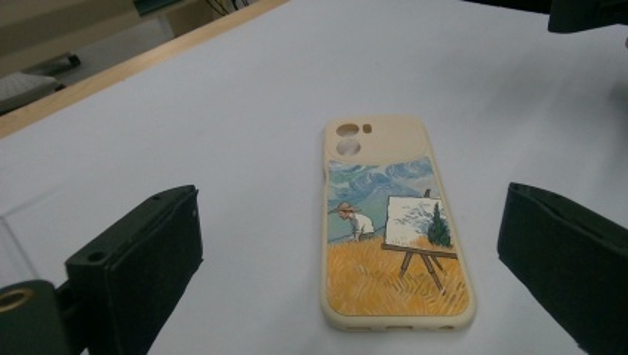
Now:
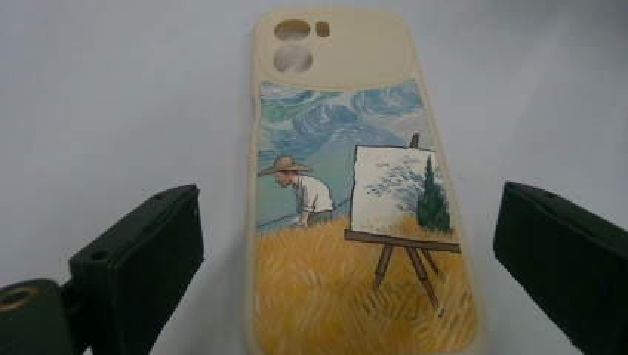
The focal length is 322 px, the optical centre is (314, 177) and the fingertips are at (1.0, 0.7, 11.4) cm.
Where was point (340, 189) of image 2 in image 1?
[379, 221]
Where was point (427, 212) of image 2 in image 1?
[435, 234]
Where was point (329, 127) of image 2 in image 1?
[372, 186]
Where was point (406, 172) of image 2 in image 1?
[421, 211]
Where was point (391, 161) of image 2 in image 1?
[412, 205]
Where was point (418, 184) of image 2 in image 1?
[429, 218]
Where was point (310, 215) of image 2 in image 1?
[360, 235]
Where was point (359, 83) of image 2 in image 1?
[390, 160]
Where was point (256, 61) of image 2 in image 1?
[326, 148]
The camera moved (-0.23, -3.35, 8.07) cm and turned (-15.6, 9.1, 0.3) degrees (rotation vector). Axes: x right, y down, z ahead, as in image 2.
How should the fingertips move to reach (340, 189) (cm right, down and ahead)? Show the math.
Same point in image 1: (379, 221)
Lens distortion: small
Corrected for the turn = (379, 221) rotated by (15.6, -9.1, -0.3) degrees = (327, 132)
Shift in y = 132 − 189 = -57 px
Pixels from centre = 132 − 177 = -45 px
Depth = (focal length × move down − pixels from centre × move ahead) / shift = (322 × (-3.35) − (-45) × 8.07) / (-57) = (-1078.7 − (-363.15)) / (-57) = -715.55 / (-57) = 12.6 cm
Right of the camera = (x − centre x) × depth / focal length = (340 − 314) × 12.6 / 322 = 1.0 cm
Down from the camera = (y − centre y) × depth / focal length = (189 − 177) × 12.6 / 322 = 0.5 cm
From the fingertips = (right, down, depth) − fingertips = (1.0, 0.5, 12.6) − (1.0, 0.7, 11.4) = (0.0, -0.2, 1.2) cm
Is that point where the fingertips would close? maybe
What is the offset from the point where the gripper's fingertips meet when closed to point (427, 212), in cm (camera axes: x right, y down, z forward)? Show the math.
Same point in image 1: (435, 234)
Lens distortion: small
Corrected for the turn = (435, 234) rotated by (15.6, -9.1, -0.3) degrees = (378, 144)
Shift in y = 144 − 212 = -68 px
Pixels from centre = 144 − 177 = -33 px
Depth = (focal length × move down − pixels from centre × move ahead) / shift = (322 × (-3.35) − (-33) × 8.07) / (-68) = (-1078.7 − (-266.31)) / (-68) = -812.39 / (-68) = 11.9 cm
Right of the camera = (x − centre x) × depth / focal length = (427 − 314) × 11.9 / 322 = 4.2 cm
Down from the camera = (y − centre y) × depth / focal length = (212 − 177) × 11.9 / 322 = 1.3 cm
From the fingertips = (right, down, depth) − fingertips = (4.2, 1.3, 11.9) − (1.0, 0.7, 11.4) = (3.2, 0.6, 0.5) cm
Is that point where the fingertips would close? maybe
